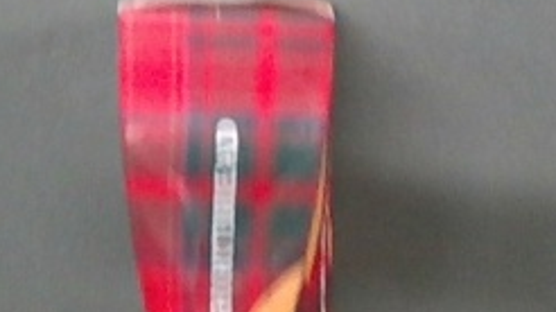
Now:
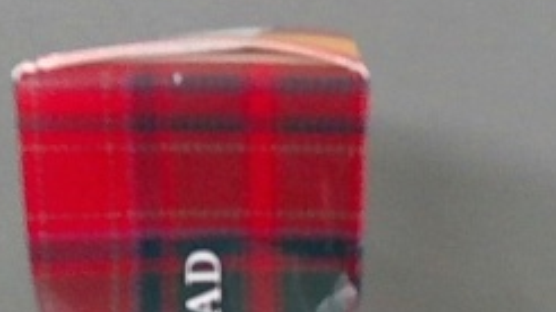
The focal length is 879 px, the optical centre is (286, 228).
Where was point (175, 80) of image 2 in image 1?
moved
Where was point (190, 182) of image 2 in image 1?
moved
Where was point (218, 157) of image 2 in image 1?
moved
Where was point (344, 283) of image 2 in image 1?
moved
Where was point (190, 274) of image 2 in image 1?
moved
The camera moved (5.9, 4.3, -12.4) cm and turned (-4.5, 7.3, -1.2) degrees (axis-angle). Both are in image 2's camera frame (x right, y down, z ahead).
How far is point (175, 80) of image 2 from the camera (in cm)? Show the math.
Match in image 1: it moved, so can't triangulate
Depth by eye ≈ 9.4 cm
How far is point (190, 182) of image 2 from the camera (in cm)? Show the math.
Match in image 1: it moved, so can't triangulate
Depth by eye ≈ 9.6 cm
